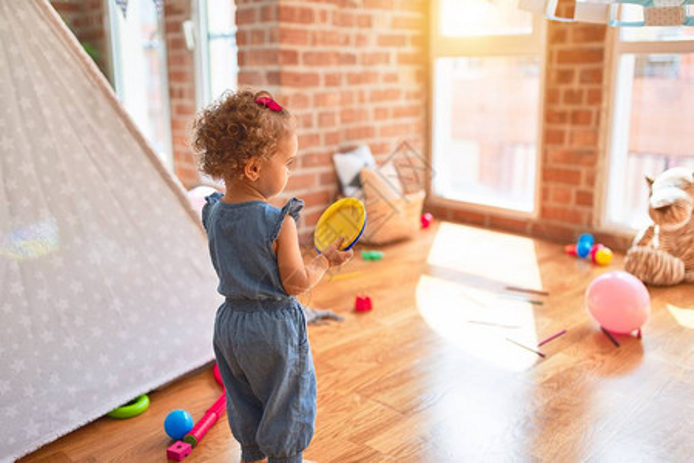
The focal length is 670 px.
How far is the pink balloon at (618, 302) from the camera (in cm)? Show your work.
Edge pixels: (585, 302), (650, 302)
True size: about 19.4 cm
Size in the image = 650 - 585 = 65 px
Depth = focal length * true size / size in the image = 670 * 19.4 / 65 = 200.0 cm
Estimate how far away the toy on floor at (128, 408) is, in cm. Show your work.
Edge pixels: (109, 417), (149, 396)
True size: about 10.8 cm
Size in the image = sqrt((149 - 109)^2 + (417 - 396)^2) = 45 px
Depth = focal length * true size / size in the image = 670 * 10.8 / 45 = 160.8 cm
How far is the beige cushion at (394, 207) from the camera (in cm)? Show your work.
Edge pixels: (376, 170), (376, 245)
True size: about 34.3 cm
Size in the image = 245 - 170 = 75 px
Depth = focal length * true size / size in the image = 670 * 34.3 / 75 = 306.4 cm
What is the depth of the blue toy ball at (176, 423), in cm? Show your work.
Edge pixels: (178, 409), (178, 440)
True size: about 6.9 cm
Size in the image = 440 - 409 = 31 px
Depth = focal length * true size / size in the image = 670 * 6.9 / 31 = 149.1 cm
